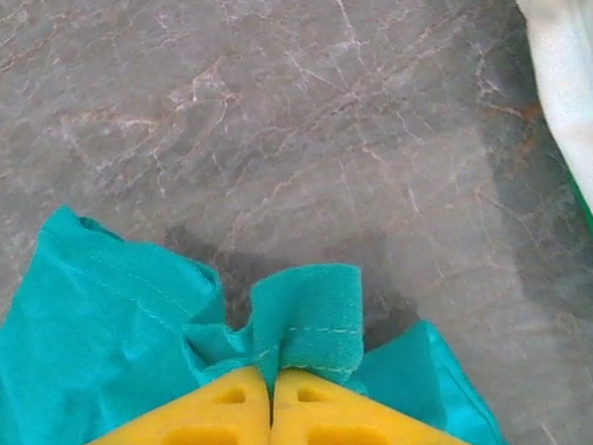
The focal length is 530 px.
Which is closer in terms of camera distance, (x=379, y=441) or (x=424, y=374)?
(x=379, y=441)

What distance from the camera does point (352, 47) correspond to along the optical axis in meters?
0.226

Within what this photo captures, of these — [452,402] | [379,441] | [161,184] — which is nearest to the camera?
[379,441]

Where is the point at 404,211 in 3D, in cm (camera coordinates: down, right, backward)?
(-0.5, 4.5, -22.0)

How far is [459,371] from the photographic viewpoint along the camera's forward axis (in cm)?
18.9

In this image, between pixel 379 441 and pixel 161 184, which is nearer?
pixel 379 441

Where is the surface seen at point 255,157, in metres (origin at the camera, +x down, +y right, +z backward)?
(-0.029, -0.018, -0.228)

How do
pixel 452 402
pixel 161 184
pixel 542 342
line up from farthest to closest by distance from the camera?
1. pixel 161 184
2. pixel 542 342
3. pixel 452 402

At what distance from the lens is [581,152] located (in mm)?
177

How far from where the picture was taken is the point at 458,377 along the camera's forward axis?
187mm

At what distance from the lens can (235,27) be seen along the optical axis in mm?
233

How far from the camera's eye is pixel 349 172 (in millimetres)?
223

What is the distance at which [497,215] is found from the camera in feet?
0.708

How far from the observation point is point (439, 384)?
0.185 metres

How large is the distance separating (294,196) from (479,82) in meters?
0.091

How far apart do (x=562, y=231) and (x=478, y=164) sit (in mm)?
42

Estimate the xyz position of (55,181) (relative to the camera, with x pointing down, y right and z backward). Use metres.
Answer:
(-0.019, -0.112, -0.238)

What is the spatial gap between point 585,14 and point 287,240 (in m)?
0.133

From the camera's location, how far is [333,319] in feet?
0.311

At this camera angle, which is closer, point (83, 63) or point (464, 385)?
point (464, 385)

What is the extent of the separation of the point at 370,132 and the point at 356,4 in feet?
0.189

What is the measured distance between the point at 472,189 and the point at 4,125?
21.6cm
